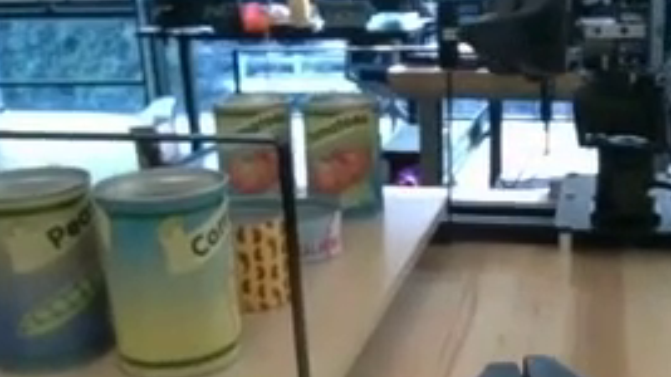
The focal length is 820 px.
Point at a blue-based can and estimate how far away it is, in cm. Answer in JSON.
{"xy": [23, 207], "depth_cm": 41.2}
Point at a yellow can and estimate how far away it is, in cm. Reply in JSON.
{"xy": [247, 114], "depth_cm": 66.9}
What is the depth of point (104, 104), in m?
4.389
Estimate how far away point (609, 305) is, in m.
0.629
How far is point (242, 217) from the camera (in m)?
0.520
